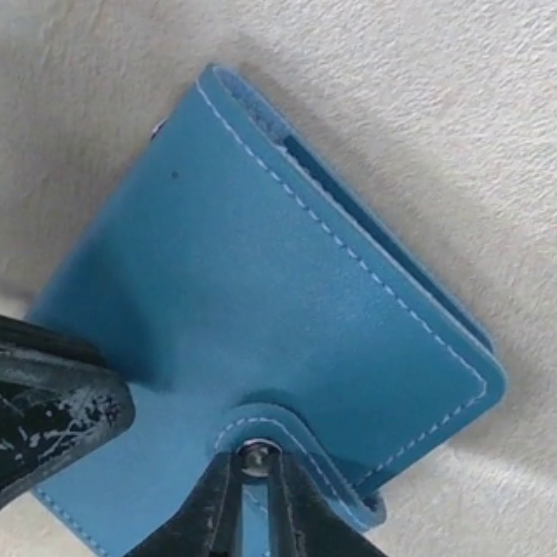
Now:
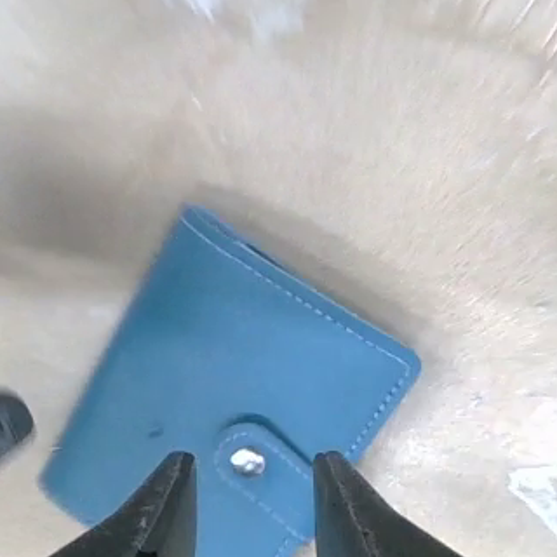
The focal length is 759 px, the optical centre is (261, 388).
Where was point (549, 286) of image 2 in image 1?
out of view
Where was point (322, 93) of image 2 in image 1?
out of view
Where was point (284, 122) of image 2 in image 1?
out of view
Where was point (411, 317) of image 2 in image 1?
[487, 214]
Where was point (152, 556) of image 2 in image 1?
on the gripper
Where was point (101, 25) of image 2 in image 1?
out of view
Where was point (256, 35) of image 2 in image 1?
out of view
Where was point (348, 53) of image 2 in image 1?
out of view
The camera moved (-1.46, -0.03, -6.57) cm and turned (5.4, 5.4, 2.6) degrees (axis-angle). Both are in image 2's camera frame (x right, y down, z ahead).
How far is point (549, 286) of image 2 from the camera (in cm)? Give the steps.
In image 1: out of view, so can't triangulate
Depth ≈ 19.5 cm
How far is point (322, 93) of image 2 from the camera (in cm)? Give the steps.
In image 1: out of view, so can't triangulate
Depth ≈ 19.0 cm
